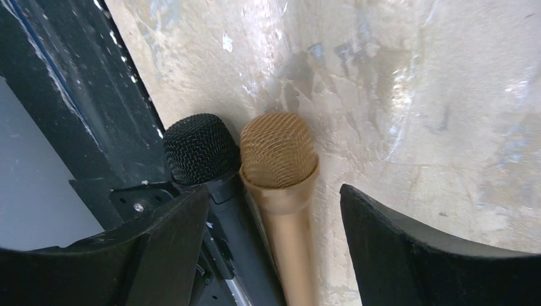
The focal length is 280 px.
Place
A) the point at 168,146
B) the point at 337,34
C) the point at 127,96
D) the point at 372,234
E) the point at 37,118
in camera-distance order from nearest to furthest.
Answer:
the point at 372,234 → the point at 337,34 → the point at 168,146 → the point at 127,96 → the point at 37,118

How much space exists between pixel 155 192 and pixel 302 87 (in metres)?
0.154

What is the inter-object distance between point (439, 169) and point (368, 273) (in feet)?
0.352

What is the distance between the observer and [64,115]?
0.219 metres

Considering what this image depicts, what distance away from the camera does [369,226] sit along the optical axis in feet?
0.342

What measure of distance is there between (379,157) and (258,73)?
9.6 cm

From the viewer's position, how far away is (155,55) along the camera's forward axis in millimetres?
181

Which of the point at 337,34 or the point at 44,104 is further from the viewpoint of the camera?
the point at 44,104

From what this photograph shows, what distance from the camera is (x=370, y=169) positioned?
191 millimetres

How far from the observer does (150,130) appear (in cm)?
21.2

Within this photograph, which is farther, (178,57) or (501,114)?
(178,57)

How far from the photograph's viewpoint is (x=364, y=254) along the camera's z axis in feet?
0.361

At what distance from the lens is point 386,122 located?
0.558ft

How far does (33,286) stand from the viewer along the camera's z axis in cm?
4.6

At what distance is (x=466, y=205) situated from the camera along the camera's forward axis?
0.617 ft

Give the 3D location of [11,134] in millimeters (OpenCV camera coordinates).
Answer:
(-235, -20, 244)

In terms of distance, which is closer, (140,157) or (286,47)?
(286,47)

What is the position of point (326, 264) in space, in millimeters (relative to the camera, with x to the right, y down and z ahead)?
(47, 99, 253)

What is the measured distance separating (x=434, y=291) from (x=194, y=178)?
13.6cm

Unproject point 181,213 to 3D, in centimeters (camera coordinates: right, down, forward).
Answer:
(-3.8, 2.3, 11.1)

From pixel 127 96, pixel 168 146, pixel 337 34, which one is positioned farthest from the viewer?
pixel 127 96

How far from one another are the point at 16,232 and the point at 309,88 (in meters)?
0.402

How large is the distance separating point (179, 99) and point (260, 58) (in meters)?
0.068
